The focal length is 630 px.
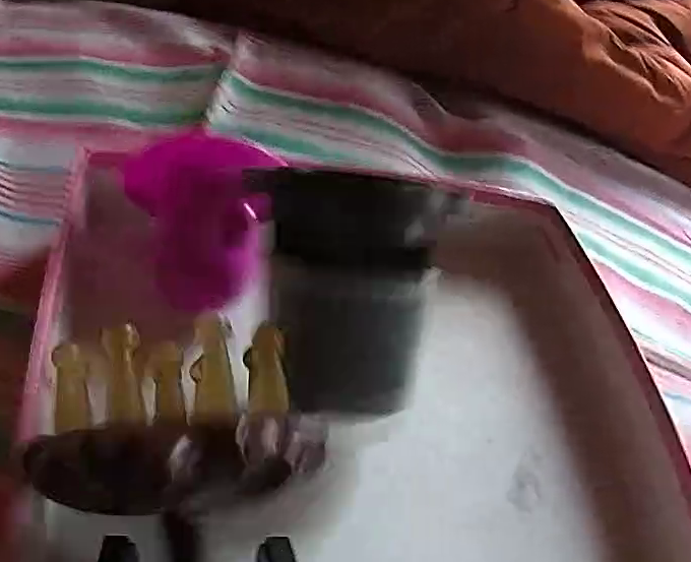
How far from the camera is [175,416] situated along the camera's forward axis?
0.359 feet

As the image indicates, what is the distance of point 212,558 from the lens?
13.9 centimetres

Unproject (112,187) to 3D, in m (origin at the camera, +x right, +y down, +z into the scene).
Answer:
(-0.077, -0.033, 0.199)

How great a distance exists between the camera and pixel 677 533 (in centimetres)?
16.4

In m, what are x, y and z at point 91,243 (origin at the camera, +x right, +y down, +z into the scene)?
(-0.084, -0.014, 0.197)

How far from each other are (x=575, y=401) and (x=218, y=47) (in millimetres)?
260

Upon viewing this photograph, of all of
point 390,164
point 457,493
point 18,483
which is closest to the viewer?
point 18,483

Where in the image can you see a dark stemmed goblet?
(128, 466)

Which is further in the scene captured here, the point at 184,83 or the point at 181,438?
the point at 184,83

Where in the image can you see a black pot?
(351, 309)

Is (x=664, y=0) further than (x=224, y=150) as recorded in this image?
Yes

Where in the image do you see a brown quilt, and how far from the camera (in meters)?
(564, 35), 0.346 meters

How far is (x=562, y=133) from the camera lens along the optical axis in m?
0.395

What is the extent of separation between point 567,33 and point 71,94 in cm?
28.4

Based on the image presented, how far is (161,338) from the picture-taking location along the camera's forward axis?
0.183 m

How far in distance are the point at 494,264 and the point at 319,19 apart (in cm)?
19.8

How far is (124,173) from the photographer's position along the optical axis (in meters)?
0.188

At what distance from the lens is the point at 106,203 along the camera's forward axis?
0.200 meters

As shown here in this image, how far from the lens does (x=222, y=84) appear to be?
0.293 meters

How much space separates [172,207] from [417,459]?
4.13 inches
